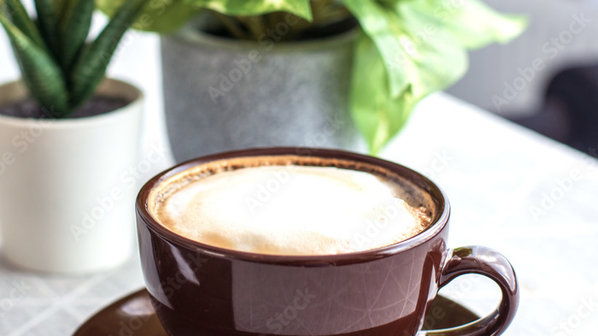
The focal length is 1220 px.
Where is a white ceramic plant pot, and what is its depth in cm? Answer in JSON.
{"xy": [63, 181], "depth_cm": 50.6}
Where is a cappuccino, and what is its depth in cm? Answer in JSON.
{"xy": [291, 205], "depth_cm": 38.8}
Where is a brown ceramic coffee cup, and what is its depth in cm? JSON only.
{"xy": [308, 299], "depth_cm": 36.7}
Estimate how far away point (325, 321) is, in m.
0.371
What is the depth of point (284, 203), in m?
0.389
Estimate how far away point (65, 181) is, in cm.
50.7
